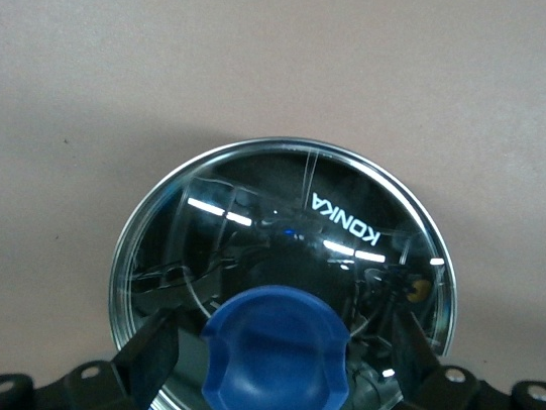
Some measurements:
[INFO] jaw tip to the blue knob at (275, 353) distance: 1.5 cm.
